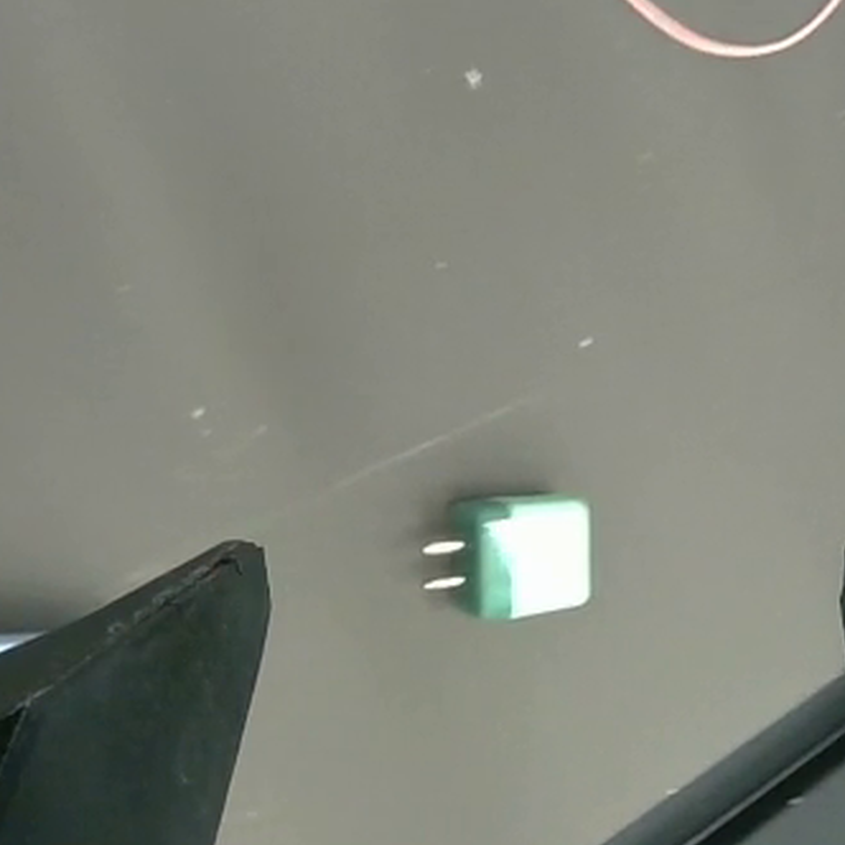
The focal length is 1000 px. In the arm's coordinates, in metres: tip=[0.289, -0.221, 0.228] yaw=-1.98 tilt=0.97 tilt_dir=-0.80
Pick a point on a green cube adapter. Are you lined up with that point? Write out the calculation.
Green cube adapter: at (517, 548)
Spot straight below the gripper: (257, 496)
Offset right in the picture ~ 0.085 m
Offset up in the picture ~ -0.020 m
Picture right, in the arm's axes = (cos(yaw), sin(yaw)) = (cos(-1.98), sin(-1.98)) = (-0.398, -0.917)
Picture up, in the arm's axes = (-sin(yaw), cos(yaw)) = (0.917, -0.398)
Move = offset right * picture right + offset up * picture up = 0.085 * (-0.398, -0.917) + (-0.020) * (0.917, -0.398) = (-0.052, -0.070) m
Goal = tip + move = (0.289, -0.221) + (-0.052, -0.070) = (0.237, -0.291) m
Distance to move = sqrt((-0.052)**2 + (-0.070)**2) = 0.087 m
Lined up (within 0.02 m)? 0.087 >= 0.02, so no
